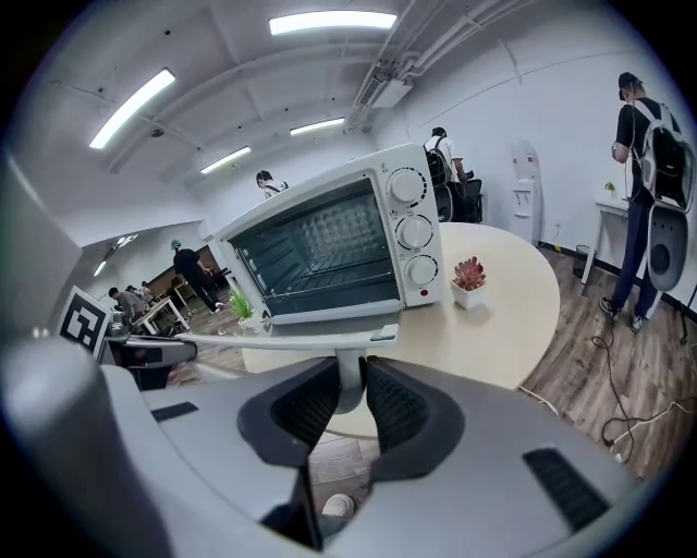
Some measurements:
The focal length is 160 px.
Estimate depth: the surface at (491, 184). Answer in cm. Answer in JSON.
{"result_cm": 176.9}
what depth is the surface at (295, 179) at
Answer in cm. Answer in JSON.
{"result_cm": 395.0}
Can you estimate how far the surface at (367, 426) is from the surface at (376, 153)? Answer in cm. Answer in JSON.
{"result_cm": 33.7}
